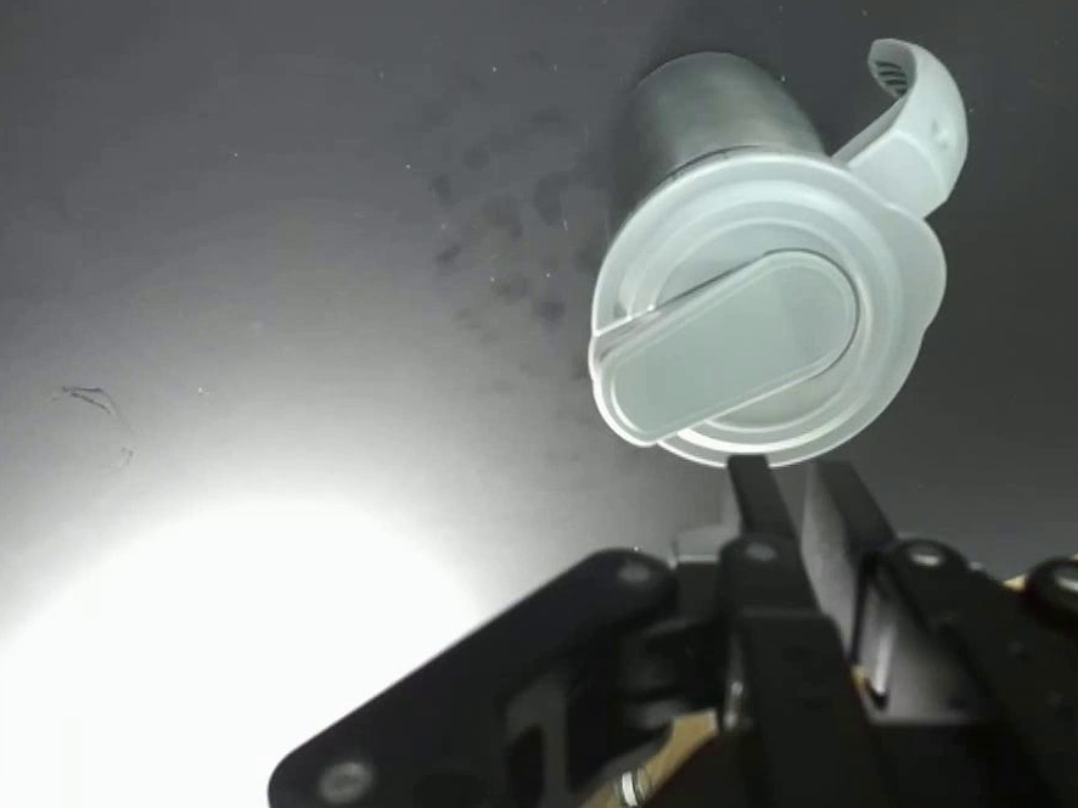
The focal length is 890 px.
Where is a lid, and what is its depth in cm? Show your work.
Pixel: (769, 289)
Endpoints: (601, 411), (954, 180)
Span in pixels = √((954 - 601)² + (411 - 180)²) = 422 px
True span ≈ 11.2 cm
Distance from the camera = focal length × true span / span in pixels = 890 × 11.2 / 422 = 23.6 cm
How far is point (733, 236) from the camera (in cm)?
22.1
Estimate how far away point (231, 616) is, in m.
0.586
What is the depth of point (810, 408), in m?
0.243
